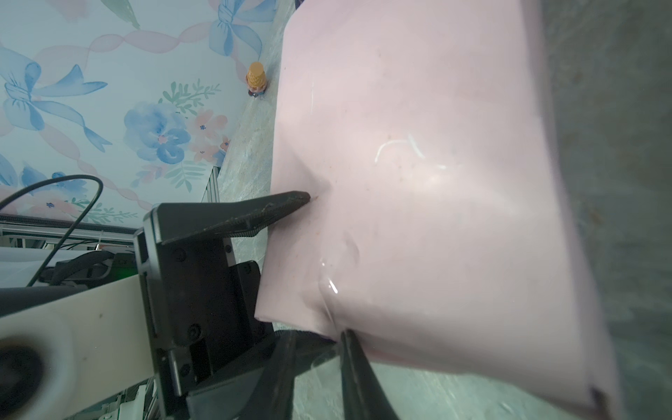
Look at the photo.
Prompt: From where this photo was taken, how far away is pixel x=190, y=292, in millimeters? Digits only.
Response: 133

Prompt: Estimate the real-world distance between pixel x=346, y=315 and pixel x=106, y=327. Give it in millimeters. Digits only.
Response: 112

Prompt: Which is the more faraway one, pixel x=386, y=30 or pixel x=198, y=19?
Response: pixel x=198, y=19

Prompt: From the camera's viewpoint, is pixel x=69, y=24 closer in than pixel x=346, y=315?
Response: Nope

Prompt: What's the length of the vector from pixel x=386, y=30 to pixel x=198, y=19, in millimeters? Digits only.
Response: 555

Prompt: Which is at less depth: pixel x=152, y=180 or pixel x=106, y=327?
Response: pixel x=106, y=327

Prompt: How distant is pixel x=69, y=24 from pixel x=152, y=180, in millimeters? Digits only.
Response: 323

